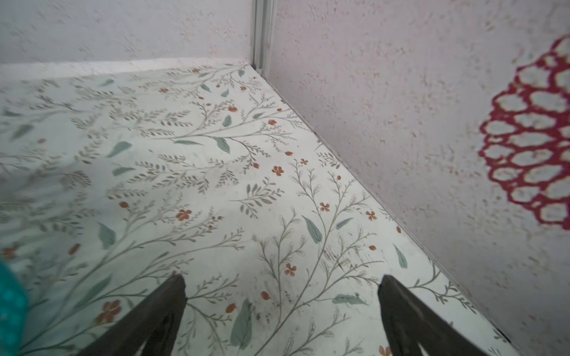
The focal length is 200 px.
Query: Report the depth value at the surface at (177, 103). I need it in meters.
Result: Roughly 0.340 m.
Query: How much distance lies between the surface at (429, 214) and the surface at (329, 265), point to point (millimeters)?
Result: Roughly 177 mm.
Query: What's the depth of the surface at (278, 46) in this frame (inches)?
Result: Roughly 18.4 in.
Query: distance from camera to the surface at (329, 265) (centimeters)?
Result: Roughly 21.0 cm.
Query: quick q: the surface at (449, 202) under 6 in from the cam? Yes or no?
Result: No.
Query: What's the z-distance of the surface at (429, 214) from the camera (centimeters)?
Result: Roughly 28.1 cm.
